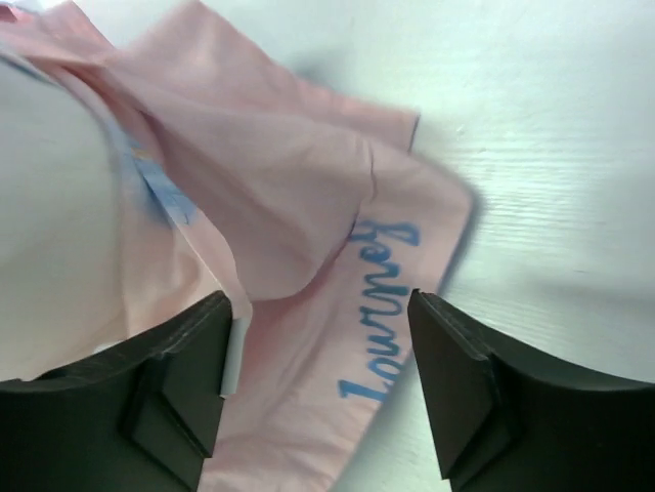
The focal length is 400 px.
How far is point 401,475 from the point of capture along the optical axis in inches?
9.69

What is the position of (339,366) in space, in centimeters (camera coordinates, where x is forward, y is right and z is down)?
(25.4, 0.8, 7.6)

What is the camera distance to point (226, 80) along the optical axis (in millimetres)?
231

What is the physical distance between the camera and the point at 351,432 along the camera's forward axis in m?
0.25

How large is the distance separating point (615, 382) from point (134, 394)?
81 mm

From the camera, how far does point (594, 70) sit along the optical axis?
17.2 cm

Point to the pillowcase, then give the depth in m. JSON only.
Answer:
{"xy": [307, 205], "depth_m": 0.233}

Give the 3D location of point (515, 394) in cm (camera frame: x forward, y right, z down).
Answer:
(7.2, 3.4, 2.7)

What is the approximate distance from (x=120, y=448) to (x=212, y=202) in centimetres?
17.4

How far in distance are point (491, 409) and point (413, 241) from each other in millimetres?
147

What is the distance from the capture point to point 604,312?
0.590 ft

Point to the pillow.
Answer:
(51,205)

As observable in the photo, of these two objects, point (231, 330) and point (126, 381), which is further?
point (231, 330)

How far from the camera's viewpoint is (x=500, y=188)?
19.8 cm

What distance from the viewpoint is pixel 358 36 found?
9.09 inches

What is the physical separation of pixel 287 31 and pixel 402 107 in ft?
0.32

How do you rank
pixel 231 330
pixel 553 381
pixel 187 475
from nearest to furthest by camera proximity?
pixel 553 381, pixel 187 475, pixel 231 330

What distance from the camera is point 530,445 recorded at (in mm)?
67

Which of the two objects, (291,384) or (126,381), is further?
(291,384)
